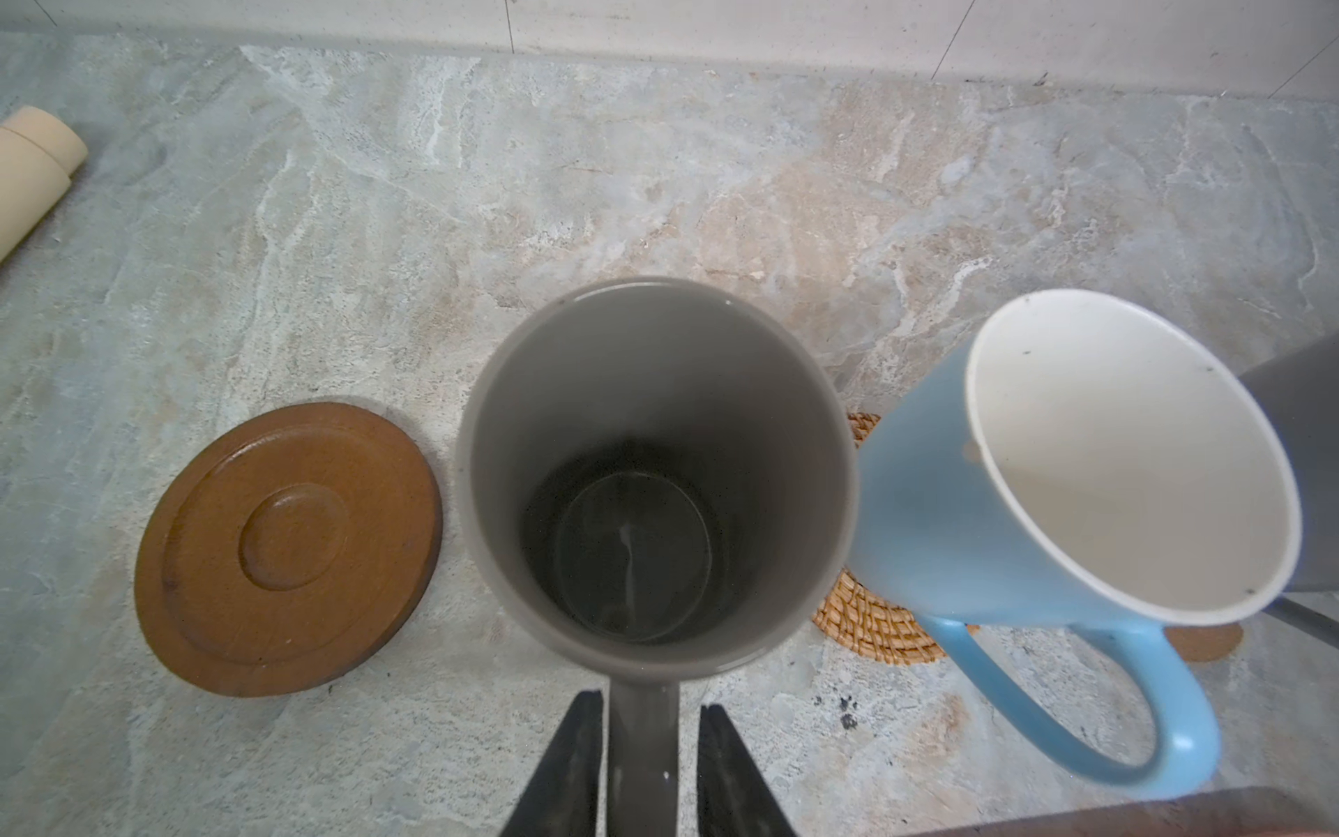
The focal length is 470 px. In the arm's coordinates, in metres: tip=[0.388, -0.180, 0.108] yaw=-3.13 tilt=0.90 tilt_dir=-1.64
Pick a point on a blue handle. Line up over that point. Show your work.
Blue handle: pixel (1178, 768)
Going straight down, the gripper lands at: (651, 704)
Gap right in the picture ≈ 0.119 m
Gap up in the picture ≈ -0.013 m
Picture right, in the arm's axes = (cos(yaw), sin(yaw)) = (cos(-3.13), sin(-3.13)) = (-1.000, -0.012)
Picture up, in the arm's axes = (-sin(yaw), cos(yaw)) = (0.012, -1.000)
Move = gap right × picture right + gap up × picture up = 0.119 × (-1.000, -0.012) + (-0.013) × (0.012, -1.000) = (-0.119, 0.012) m
Target = tip + move = (0.388, -0.180) + (-0.119, 0.012) = (0.269, -0.168) m
Length of the move = √((-0.119)² + 0.012²) = 0.120 m
Lined up before moving (within 0.02 m)? 0.120 ≥ 0.02, so no
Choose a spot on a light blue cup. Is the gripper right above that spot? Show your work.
Light blue cup: pixel (1095, 483)
Going straight down, the gripper lands at: (651, 704)
Gap right in the picture ≈ 0.149 m
Gap up in the picture ≈ 0.056 m
Picture right, in the arm's axes = (cos(yaw), sin(yaw)) = (cos(-3.13), sin(-3.13)) = (-1.000, -0.012)
Picture up, in the arm's axes = (-sin(yaw), cos(yaw)) = (0.012, -1.000)
Move = gap right × picture right + gap up × picture up = 0.149 × (-1.000, -0.012) + 0.056 × (0.012, -1.000) = (-0.148, -0.058) m
Target = tip + move = (0.388, -0.180) + (-0.148, -0.058) = (0.240, -0.238) m
Length of the move = √((-0.148)² + (-0.058)²) = 0.159 m
Lined up (within 0.02 m)? 0.159 ≥ 0.02, so no
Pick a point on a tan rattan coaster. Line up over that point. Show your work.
Tan rattan coaster: pixel (872, 626)
Going straight down, the gripper lands at: (651, 704)
Gap right in the picture ≈ 0.101 m
Gap up in the picture ≈ 0.021 m
Picture right, in the arm's axes = (cos(yaw), sin(yaw)) = (cos(-3.13), sin(-3.13)) = (-1.000, -0.012)
Picture up, in the arm's axes = (-sin(yaw), cos(yaw)) = (0.012, -1.000)
Move = gap right × picture right + gap up × picture up = 0.101 × (-1.000, -0.012) + 0.021 × (0.012, -1.000) = (-0.101, -0.022) m
Target = tip + move = (0.388, -0.180) + (-0.101, -0.022) = (0.287, -0.202) m
Length of the move = √((-0.101)² + (-0.022)²) = 0.103 m
Lined up before moving (within 0.02 m)? 0.103 ≥ 0.02, so no
